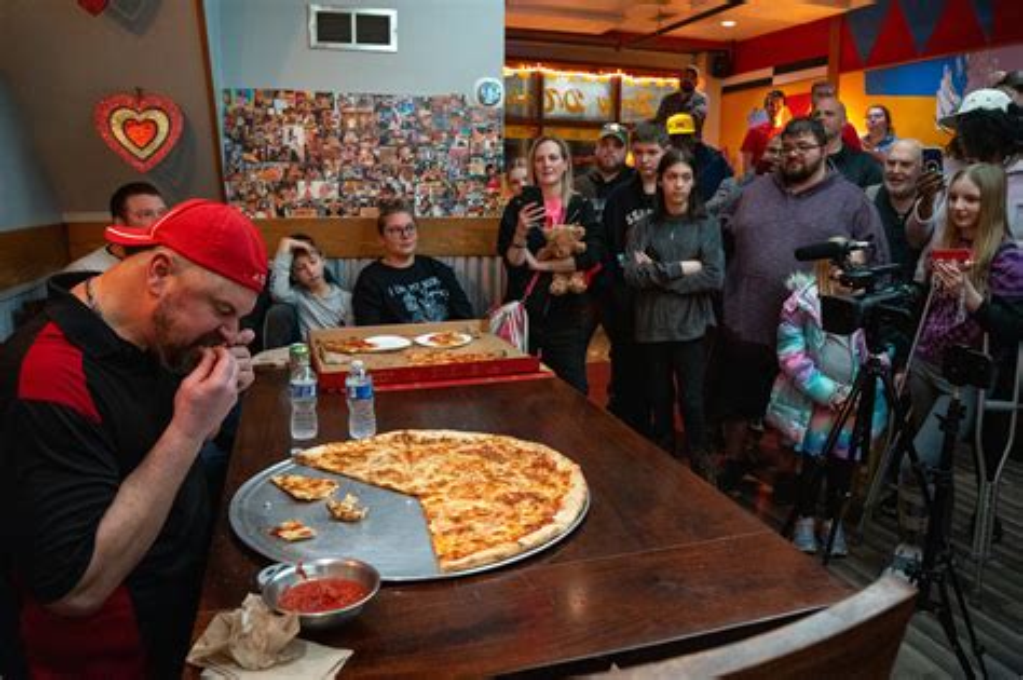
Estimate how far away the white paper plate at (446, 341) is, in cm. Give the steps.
Edge pixels: (413, 340), (472, 340)
Real span ~ 22.0 cm
Apparent span = 472 - 413 = 59 px
Focal length ~ 740 px
Distance from the camera = focal length * real span / apparent span = 740 * 22.0 / 59 = 275.9 cm
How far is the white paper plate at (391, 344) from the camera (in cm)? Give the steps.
Edge pixels: (365, 342), (411, 342)
Real span ~ 17.0 cm
Apparent span = 411 - 365 = 46 px
Distance from the camera = focal length * real span / apparent span = 740 * 17.0 / 46 = 273.5 cm
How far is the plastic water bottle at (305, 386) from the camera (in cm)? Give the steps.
Edge pixels: (302, 343), (303, 442)
Real span ~ 26.6 cm
Apparent span = sqrt((303 - 302)**2 + (442 - 343)**2) = 99 px
Distance from the camera = focal length * real span / apparent span = 740 * 26.6 / 99 = 198.8 cm
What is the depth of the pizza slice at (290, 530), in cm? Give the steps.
Edge pixels: (271, 531), (315, 531)
Real span ~ 8.0 cm
Apparent span = 315 - 271 = 44 px
Distance from the camera = focal length * real span / apparent span = 740 * 8.0 / 44 = 134.5 cm
